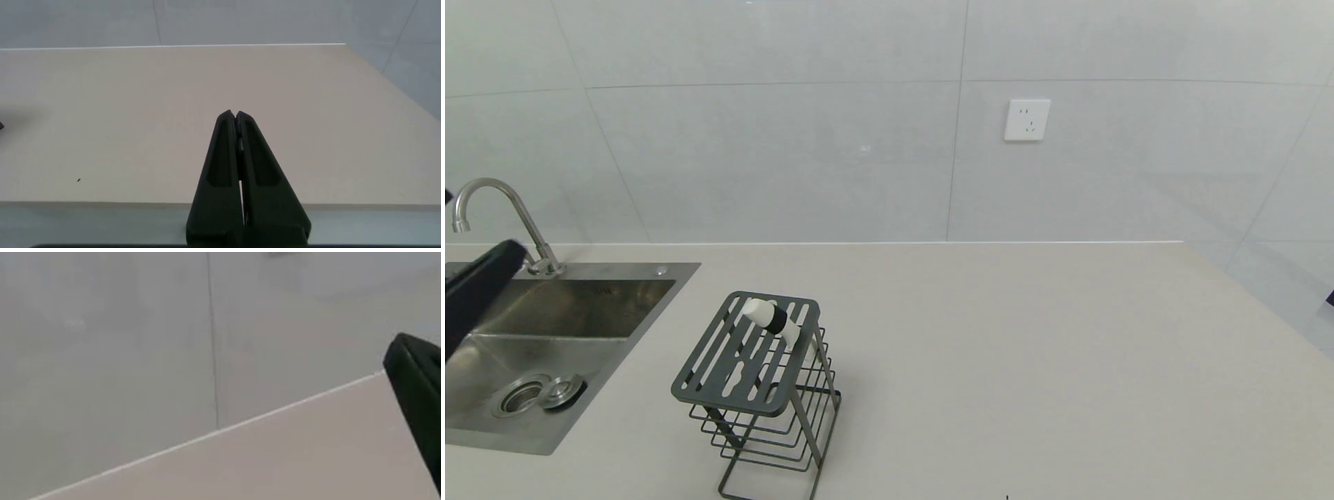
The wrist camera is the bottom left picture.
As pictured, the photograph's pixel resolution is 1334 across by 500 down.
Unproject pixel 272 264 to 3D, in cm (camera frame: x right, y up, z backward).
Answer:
(7.6, 17.0, -85.6)

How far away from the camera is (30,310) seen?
25.48 inches

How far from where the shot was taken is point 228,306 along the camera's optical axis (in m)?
0.832

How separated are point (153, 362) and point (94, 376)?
9.4cm

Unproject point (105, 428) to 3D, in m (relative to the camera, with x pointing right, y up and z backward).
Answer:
(-0.164, -0.076, -0.758)

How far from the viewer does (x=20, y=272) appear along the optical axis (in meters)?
0.629

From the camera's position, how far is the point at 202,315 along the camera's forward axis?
80.7 centimetres

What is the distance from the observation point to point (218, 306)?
0.821 m

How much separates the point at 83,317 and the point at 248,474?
1.047 feet

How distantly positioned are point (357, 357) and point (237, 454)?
347mm

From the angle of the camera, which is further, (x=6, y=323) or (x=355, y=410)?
(x=355, y=410)

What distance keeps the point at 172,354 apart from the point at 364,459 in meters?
0.320

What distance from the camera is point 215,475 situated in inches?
30.79

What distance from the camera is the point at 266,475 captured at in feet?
2.566

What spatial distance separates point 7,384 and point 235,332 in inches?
14.12

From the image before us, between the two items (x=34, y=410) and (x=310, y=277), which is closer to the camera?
(x=34, y=410)

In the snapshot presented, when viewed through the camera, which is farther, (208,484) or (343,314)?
(343,314)

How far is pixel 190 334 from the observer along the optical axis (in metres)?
0.804

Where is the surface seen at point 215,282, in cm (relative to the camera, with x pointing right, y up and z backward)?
(-1.0, 13.5, -80.5)

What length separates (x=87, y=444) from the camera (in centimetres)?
74.4

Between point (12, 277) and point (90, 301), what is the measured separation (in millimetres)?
106
